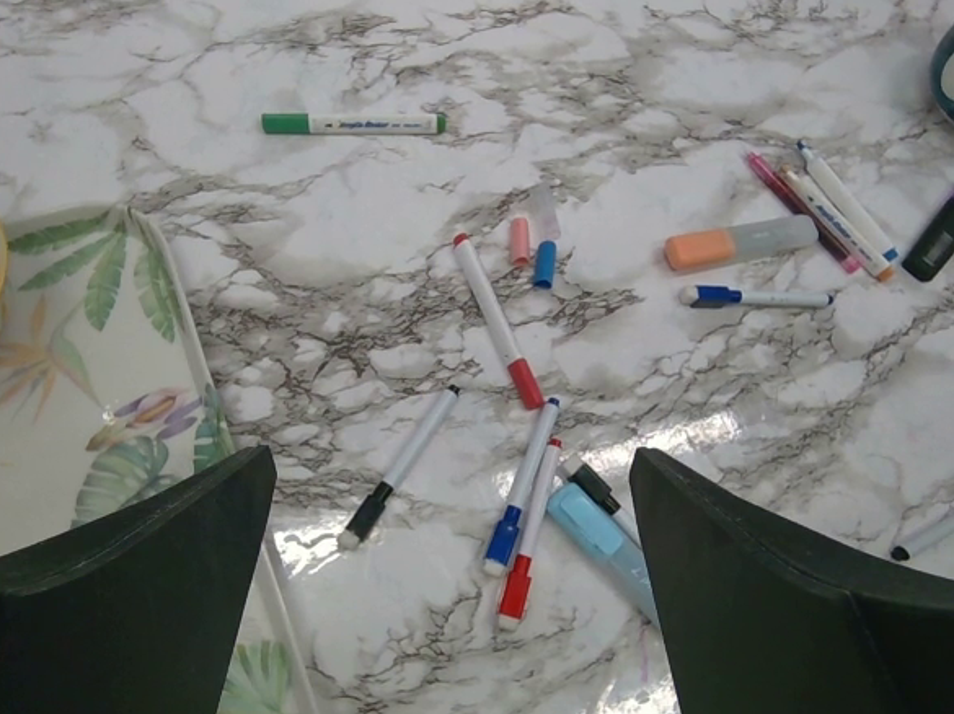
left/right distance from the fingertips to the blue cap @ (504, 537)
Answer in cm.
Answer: I'd say 2.1 centimeters to the right.
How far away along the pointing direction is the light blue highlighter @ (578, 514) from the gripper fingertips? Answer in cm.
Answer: 9.3 centimeters ahead.
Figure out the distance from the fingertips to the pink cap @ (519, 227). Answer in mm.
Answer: 304 millimeters, roughly.
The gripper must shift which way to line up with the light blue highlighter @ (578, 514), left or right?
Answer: Right, judging by the image.
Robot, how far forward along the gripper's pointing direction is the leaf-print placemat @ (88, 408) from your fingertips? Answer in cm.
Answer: 13.3 centimeters in the pointing direction.
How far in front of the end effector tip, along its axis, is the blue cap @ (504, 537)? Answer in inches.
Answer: Approximately 3.2 inches.
